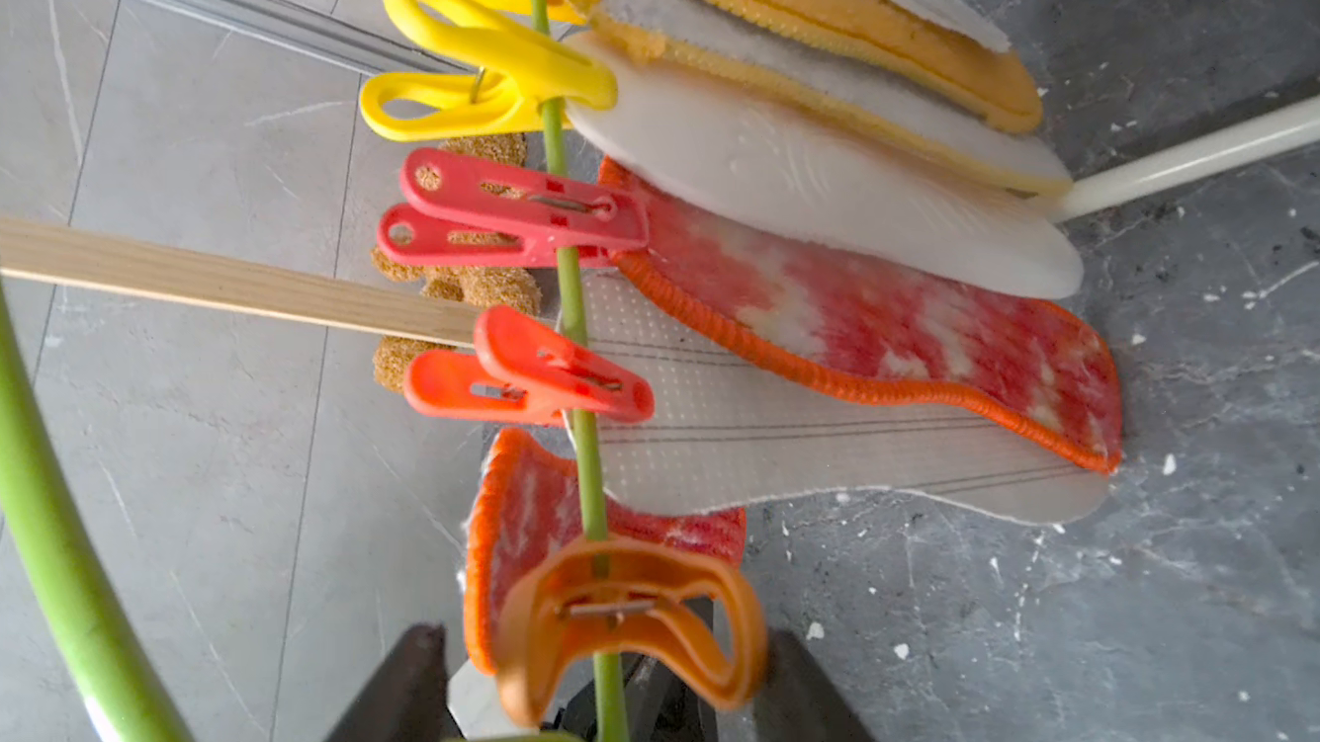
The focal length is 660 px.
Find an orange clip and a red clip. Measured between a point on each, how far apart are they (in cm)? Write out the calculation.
Orange clip: pixel (572, 614), depth ≈ 9.3 cm
Red clip: pixel (553, 210), depth ≈ 13.7 cm
Gap in the image plane ≈ 5.7 cm
Depth gap = 13.7 − 9.3 = 4.4 cm
Distance = √(gap in the image plane² + depth gap²) = √(5.7² + 4.4²) = 7.2 cm
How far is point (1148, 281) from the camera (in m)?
0.27
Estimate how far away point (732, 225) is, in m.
0.18
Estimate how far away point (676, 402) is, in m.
0.14
